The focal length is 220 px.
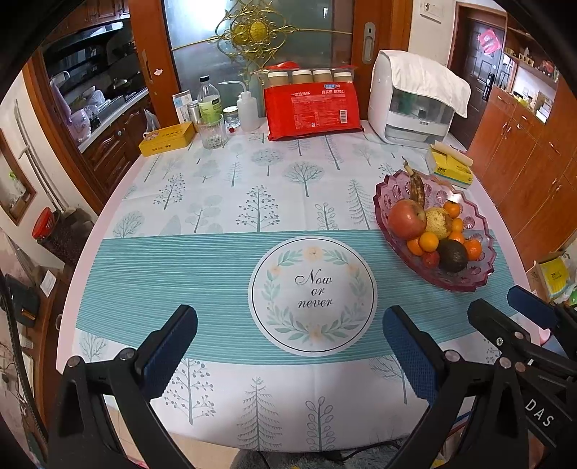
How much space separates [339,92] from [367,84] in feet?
0.547

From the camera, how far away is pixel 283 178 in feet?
1.592

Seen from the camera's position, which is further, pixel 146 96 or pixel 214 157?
pixel 146 96

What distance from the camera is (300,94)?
491 millimetres

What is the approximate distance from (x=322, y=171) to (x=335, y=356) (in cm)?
39.4

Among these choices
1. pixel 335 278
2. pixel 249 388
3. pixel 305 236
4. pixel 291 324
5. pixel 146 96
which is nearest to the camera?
pixel 249 388

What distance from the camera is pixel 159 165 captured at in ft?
1.818

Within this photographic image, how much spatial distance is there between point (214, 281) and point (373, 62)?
0.785 meters

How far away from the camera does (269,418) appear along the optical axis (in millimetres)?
230

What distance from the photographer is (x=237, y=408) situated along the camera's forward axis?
0.778ft

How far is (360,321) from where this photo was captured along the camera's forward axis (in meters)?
0.306

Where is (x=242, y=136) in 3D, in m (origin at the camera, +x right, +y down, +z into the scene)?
(-0.134, -0.324, 0.604)

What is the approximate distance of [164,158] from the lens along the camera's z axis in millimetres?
575

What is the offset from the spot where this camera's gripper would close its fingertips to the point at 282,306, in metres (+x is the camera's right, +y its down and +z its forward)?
(-0.006, 0.058, 0.194)

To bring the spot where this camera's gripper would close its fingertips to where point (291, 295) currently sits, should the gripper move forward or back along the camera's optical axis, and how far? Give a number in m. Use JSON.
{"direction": "forward", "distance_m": 0.203}

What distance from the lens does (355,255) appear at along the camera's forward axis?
0.369m

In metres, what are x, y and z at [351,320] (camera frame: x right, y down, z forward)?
(0.095, 0.114, 0.307)

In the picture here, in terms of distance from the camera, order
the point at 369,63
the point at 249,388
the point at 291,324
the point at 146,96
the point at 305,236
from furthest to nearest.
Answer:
the point at 146,96
the point at 369,63
the point at 305,236
the point at 291,324
the point at 249,388

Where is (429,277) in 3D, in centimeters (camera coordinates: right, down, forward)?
(20.0, 4.7, 26.4)

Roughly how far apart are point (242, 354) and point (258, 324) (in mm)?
51

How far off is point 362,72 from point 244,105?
403 mm

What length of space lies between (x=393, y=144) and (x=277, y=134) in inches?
13.92

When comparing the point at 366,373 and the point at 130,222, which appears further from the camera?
the point at 130,222

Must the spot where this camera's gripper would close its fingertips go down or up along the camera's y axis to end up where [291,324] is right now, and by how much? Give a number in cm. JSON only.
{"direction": "down", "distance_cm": 8.2}

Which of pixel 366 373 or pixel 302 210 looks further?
pixel 302 210

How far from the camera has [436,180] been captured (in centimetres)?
39.2

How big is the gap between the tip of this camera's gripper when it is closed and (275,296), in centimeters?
20.8
